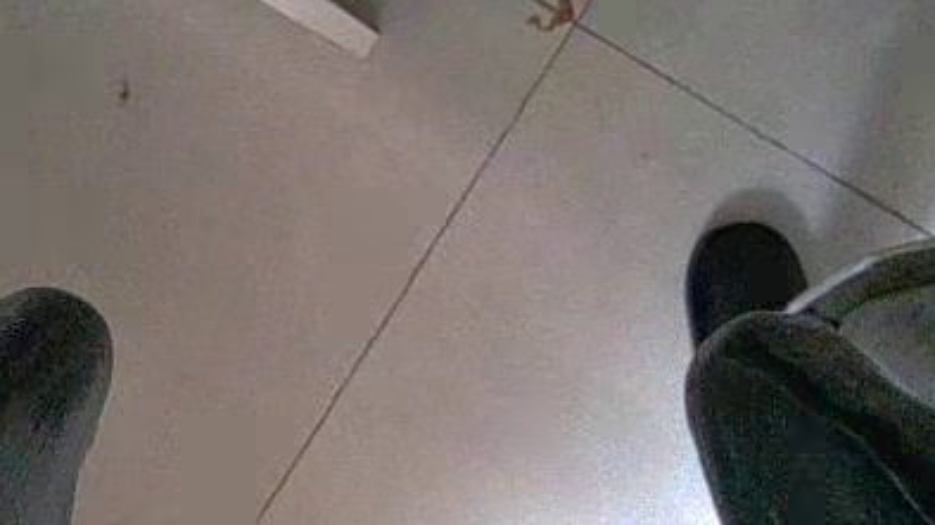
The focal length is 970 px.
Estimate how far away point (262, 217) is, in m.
0.665
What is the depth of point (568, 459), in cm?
62.8
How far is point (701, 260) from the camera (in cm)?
59.1
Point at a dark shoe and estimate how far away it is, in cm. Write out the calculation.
Pixel: (746, 267)
Edge pixels: (687, 296), (791, 250)
Size in pixels = sqrt((791 - 687)^2 + (296 - 250)^2) = 114 px
Actual size: about 6.4 cm
Depth = focal length * actual size / size in pixels = 970 * 6.4 / 114 = 54.5 cm
